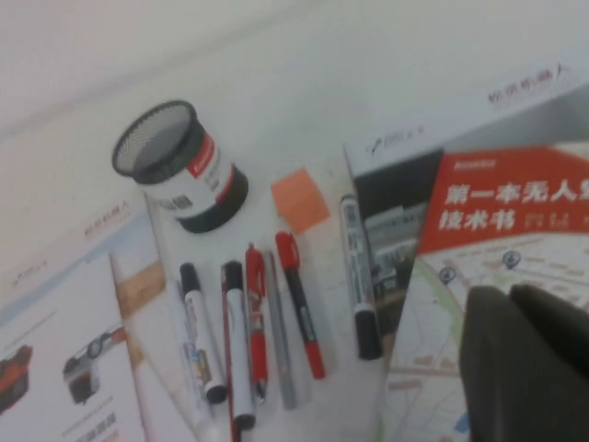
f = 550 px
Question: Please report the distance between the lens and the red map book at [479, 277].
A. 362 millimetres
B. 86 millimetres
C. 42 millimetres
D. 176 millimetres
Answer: A

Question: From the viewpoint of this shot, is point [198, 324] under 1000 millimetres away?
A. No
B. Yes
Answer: B

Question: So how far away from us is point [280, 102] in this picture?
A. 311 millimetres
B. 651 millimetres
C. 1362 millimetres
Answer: B

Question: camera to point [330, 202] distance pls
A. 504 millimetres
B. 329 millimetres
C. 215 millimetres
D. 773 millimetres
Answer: A

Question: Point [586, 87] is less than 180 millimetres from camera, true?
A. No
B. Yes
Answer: A

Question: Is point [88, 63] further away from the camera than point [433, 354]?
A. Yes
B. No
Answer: A

